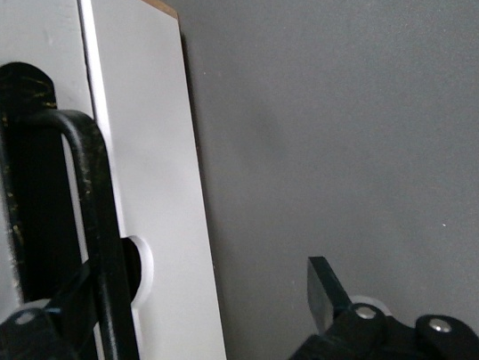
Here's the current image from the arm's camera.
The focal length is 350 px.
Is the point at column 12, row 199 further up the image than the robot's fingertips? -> yes
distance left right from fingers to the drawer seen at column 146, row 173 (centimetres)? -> 3.9 cm left
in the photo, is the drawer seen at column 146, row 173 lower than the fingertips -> no
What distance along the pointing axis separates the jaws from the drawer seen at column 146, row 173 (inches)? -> 1.8 in
